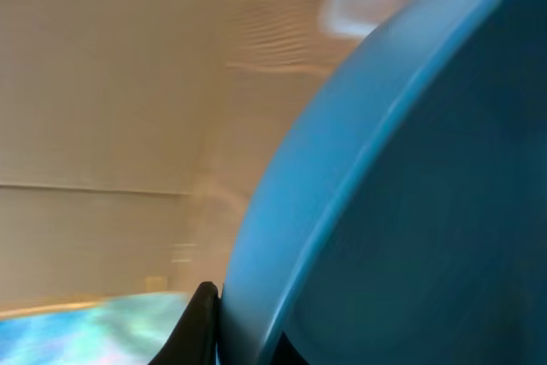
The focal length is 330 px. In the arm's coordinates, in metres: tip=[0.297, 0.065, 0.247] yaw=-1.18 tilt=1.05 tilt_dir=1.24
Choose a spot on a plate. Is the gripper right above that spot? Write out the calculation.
Plate: at (408, 203)
Where the gripper would land: (310, 287)
Gap right in the image ≈ 0.025 m
Gap up in the image ≈ 0.031 m
Image right, in the arm's axes = (cos(yaw), sin(yaw)) = (cos(-1.18), sin(-1.18)) = (0.381, -0.925)
Image up, in the arm's axes = (-sin(yaw), cos(yaw)) = (0.925, 0.381)
Move = gap right × image right + gap up × image up = 0.025 × (0.381, -0.925) + 0.031 × (0.925, 0.381) = (0.038, -0.011) m
Goal = tip + move = (0.297, 0.065) + (0.038, -0.011) = (0.335, 0.054) m
Length of the move = √(0.038² + (-0.011)²) = 0.040 m
Lined up (within 0.02 m)? 0.040 ≥ 0.02, so no
